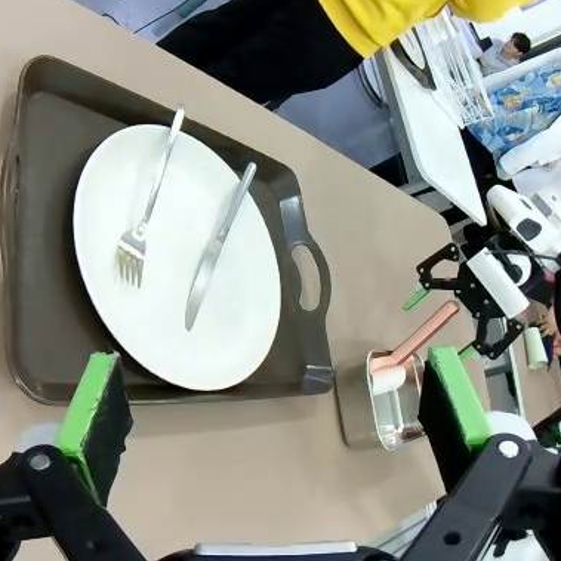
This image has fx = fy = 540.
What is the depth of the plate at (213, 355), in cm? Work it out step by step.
True size ≈ 25.3 cm
Opposite edges: (114, 134), (238, 383)
Size in pixels = √((238 - 114)² + (383 - 134)²) = 278 px
Distance from the camera = focal length · true size / size in pixels = 540 · 25.3 / 278 = 49.1 cm
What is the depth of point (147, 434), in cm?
40.7
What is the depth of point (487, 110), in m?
2.132
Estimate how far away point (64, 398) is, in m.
0.349
